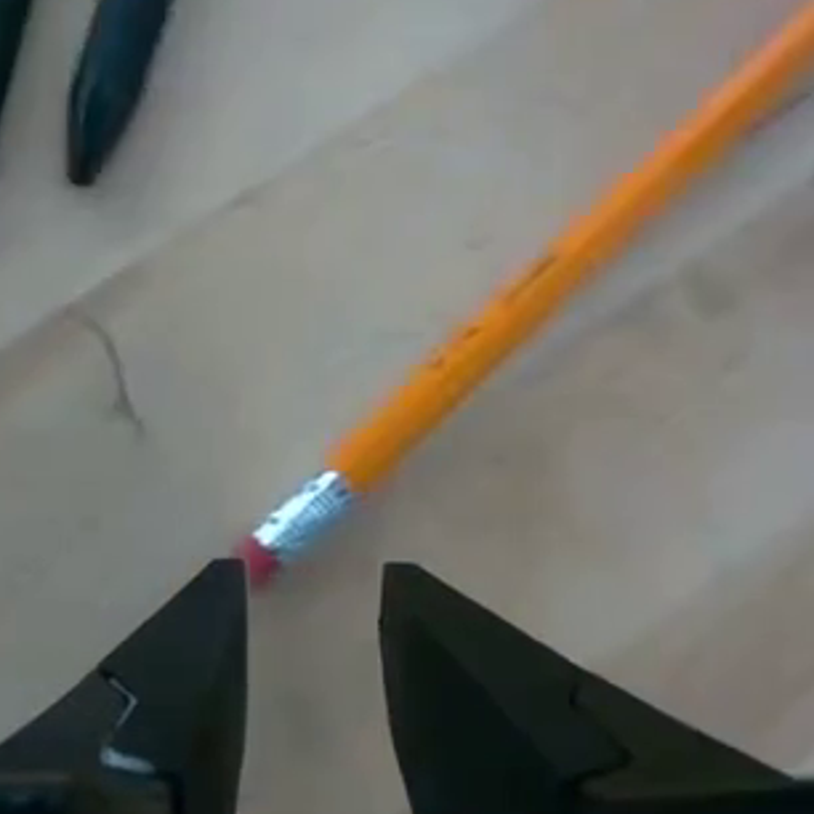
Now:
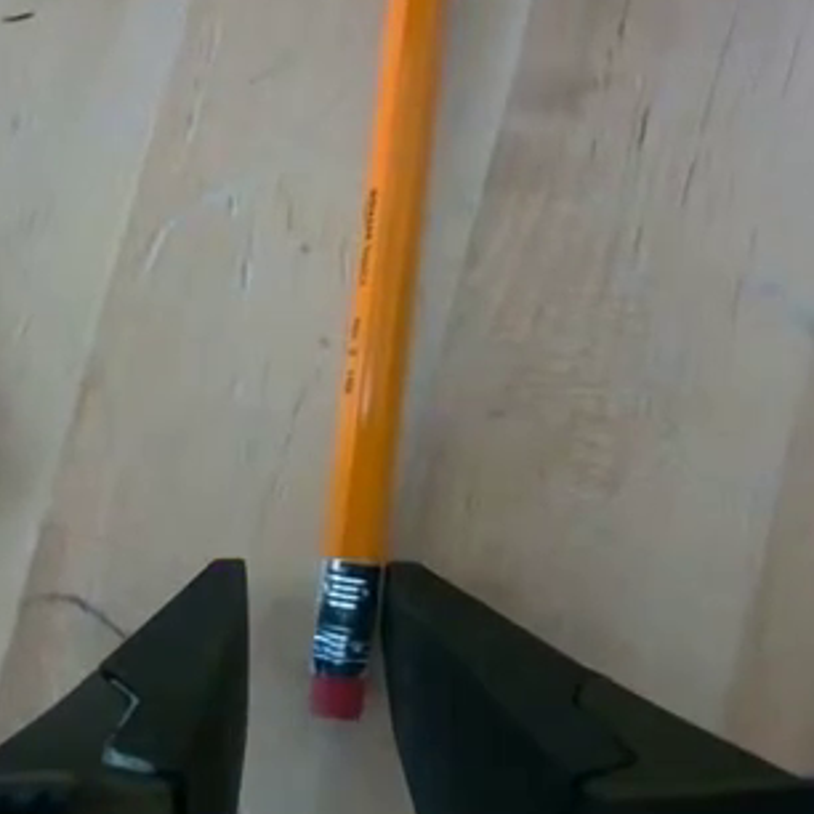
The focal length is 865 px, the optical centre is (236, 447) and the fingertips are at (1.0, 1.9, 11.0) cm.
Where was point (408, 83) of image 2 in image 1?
[647, 193]
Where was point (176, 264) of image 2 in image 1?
[380, 171]
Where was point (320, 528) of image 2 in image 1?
[331, 438]
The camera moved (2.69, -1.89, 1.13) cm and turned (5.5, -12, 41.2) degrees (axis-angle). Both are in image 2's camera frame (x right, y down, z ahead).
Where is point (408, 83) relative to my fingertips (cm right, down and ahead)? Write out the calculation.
Match in image 1: (647, 193)
Lens distortion: small
Corrected for the turn = (647, 193) rotated by (-5.5, 12, -41.2) degrees = (585, -28)
Parallax in x = 585 - 408 = 177 px
Pixels from centre = 585 - 236 = 349 px
Depth = (focal length * move right - pixels from centre * move ahead) / parallax = (865 * 2.69 - 349 * 1.13) / 177 = (2326.85 - 394.37) / 177 = 1932.48 / 177 = 10.9 cm
Right of the camera = (x - centre x) * depth / focal length = (408 - 236) * 10.9 / 865 = 2.2 cm
Down from the camera = (y - centre y) * depth / focal length = (83 - 447) * 10.9 / 865 = -4.6 cm
Offset = (right, down, depth) - fingertips = (2.2, -4.6, 10.9) - (1.0, 1.9, 11.0) = (1.2, -6.5, -0.1) cm
Between the fingers? no
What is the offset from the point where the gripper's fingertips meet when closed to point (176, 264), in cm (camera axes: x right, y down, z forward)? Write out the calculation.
Match in image 1: (380, 171)
Lens distortion: small
Corrected for the turn = (380, 171) rotated by (-5.5, 12, -41.2) degrees = (357, 158)
Parallax in x = 357 - 176 = 181 px
Pixels from centre = 357 - 236 = 121 px
Depth = (focal length * move right - pixels from centre * move ahead) / parallax = (865 * 2.69 - 121 * 1.13) / 181 = (2326.85 - 136.73) / 181 = 2190.12 / 181 = 12.1 cm
Right of the camera = (x - centre x) * depth / focal length = (176 - 236) * 12.1 / 865 = -0.8 cm
Down from the camera = (y - centre y) * depth / focal length = (264 - 447) * 12.1 / 865 = -2.6 cm
Offset = (right, down, depth) - fingertips = (-0.8, -2.6, 12.1) - (1.0, 1.9, 11.0) = (-1.8, -4.5, 1.1) cm
Between the fingers? no
